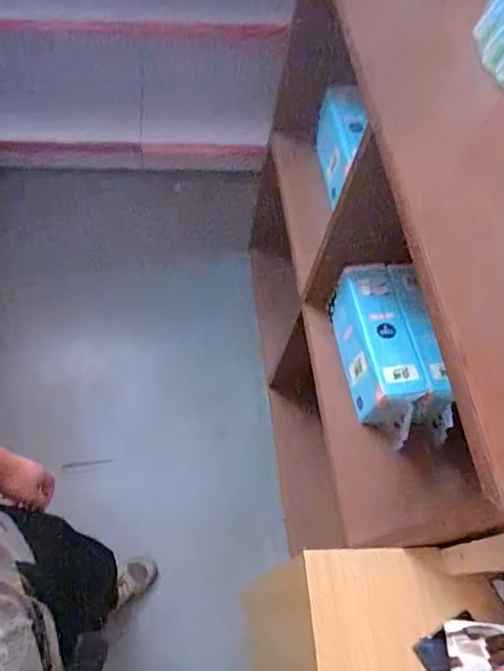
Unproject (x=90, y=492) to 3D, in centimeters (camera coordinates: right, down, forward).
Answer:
(-59.7, 57.9, 171.8)

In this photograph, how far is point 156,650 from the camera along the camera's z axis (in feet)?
4.441

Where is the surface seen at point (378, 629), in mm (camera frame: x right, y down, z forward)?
(178, 426, 710)

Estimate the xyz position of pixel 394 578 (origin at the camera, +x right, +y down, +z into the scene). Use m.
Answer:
(0.198, 0.352, 0.717)

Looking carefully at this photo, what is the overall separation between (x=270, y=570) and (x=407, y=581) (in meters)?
0.867

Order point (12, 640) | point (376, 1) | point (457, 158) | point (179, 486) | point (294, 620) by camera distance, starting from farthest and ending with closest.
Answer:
point (179, 486)
point (294, 620)
point (376, 1)
point (457, 158)
point (12, 640)

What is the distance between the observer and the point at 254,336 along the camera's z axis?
5.590 feet

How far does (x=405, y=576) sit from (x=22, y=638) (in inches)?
21.74

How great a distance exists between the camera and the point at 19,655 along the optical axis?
0.328 m

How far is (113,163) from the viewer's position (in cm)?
175.3

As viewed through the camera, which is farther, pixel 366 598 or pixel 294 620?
pixel 294 620

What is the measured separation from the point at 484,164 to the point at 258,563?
1.224m

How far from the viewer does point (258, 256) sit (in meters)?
1.571

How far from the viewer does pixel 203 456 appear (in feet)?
5.557

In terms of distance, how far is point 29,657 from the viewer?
342mm

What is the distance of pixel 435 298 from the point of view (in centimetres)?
65.7

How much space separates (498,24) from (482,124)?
5.77 inches

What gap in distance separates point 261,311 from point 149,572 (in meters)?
0.865

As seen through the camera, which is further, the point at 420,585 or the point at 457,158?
the point at 457,158

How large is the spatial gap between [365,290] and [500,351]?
0.405m

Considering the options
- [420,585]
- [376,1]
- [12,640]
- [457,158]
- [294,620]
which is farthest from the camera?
[294,620]

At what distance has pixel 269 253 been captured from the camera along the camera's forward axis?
1.560 m

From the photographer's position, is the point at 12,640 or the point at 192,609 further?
the point at 192,609
